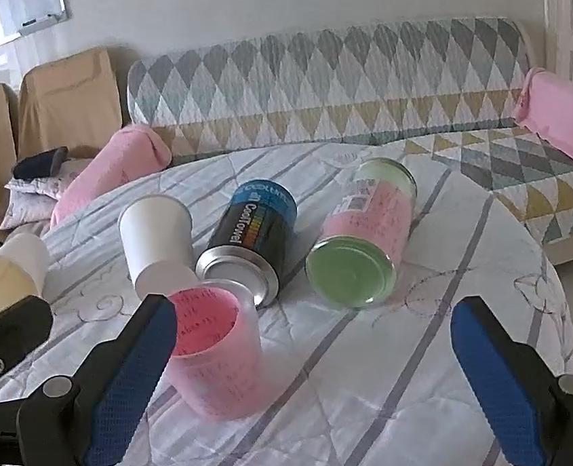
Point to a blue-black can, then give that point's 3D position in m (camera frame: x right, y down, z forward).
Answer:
(252,233), at (-0.025, 0.001, 0.305)

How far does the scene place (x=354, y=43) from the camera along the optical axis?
135.7cm

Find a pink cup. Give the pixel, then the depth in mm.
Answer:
(217,349), 203 mm

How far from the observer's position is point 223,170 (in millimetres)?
551

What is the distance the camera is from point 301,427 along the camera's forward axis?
0.722 feet

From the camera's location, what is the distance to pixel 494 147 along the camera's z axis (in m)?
1.246

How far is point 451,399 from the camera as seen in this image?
21.6 cm

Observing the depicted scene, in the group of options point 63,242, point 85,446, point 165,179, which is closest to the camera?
point 85,446

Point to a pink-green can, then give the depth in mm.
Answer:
(363, 239), 270 mm

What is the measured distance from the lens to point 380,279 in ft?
0.914

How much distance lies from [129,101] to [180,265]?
50.11 inches

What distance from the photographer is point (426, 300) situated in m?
0.289

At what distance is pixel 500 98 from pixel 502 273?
1353 millimetres

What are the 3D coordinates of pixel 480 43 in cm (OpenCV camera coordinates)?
(72.2, -69.6, 132.4)

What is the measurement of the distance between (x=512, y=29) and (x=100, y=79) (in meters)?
1.629

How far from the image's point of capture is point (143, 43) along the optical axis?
1.431 m

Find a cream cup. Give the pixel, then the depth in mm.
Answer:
(8,270), 309 mm

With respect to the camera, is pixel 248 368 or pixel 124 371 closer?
pixel 124 371

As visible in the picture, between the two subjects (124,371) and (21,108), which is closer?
(124,371)

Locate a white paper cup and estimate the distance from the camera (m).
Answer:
(156, 239), 0.321 m

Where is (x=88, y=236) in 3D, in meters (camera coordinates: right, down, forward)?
(-0.231, 0.008, 0.450)

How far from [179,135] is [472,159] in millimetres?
982
